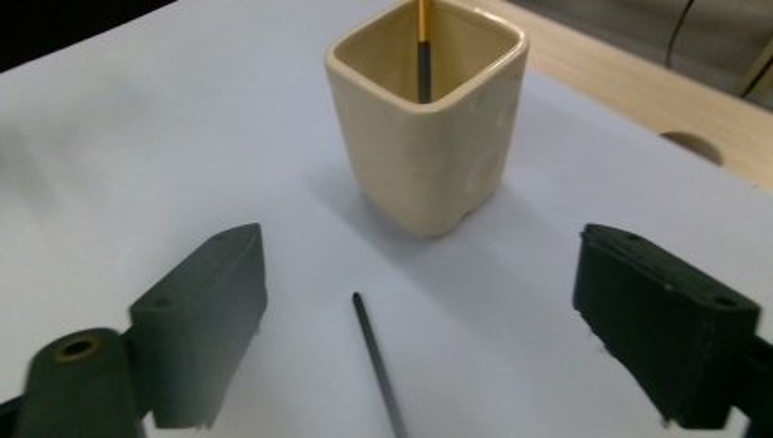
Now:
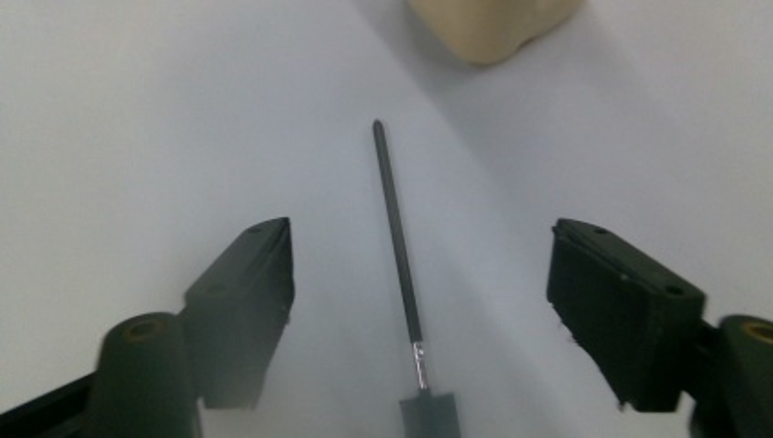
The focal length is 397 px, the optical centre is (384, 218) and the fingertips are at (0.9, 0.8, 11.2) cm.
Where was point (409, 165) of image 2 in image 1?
[388, 327]
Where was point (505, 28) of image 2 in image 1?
[447, 207]
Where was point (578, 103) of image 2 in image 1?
[518, 254]
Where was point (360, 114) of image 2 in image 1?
[340, 290]
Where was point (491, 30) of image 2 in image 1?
[436, 210]
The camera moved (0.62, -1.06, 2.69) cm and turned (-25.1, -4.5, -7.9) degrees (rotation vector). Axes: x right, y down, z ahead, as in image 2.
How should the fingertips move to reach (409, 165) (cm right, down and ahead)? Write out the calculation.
Match in image 1: (388, 327)
Lens distortion: small, but there's too little parallax to triangulate reliably
Estimated depth ≈ 20.5 cm
Right of the camera = (x - centre x) · depth / focal length = (409 - 384) · 20.5 / 397 = 1.3 cm
Down from the camera = (y - centre y) · depth / focal length = (165 - 218) · 20.5 / 397 = -2.7 cm
Offset = (right, down, depth) - fingertips = (1.3, -2.7, 20.5) - (0.9, 0.8, 11.2) = (0.4, -3.5, 9.3) cm
Would the fingertips close on that exact spot? no
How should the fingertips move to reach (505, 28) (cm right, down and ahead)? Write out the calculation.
Match in image 1: (447, 207)
Lens distortion: small
Corrected for the turn = (447, 207) rotated by (25.1, 4.5, 7.9) degrees = (503, 30)
Shift in x = 503 - 505 = -2 px, too small to triangulate
Estimated depth ≈ 17.6 cm
Right of the camera = (x - centre x) · depth / focal length = (505 - 384) · 17.6 / 397 = 5.4 cm
Down from the camera = (y - centre y) · depth / focal length = (28 - 218) · 17.6 / 397 = -8.4 cm
Offset = (right, down, depth) - fingertips = (5.4, -8.4, 17.6) - (0.9, 0.8, 11.2) = (4.5, -9.2, 6.4) cm
Would the fingertips close on that exact spot? no
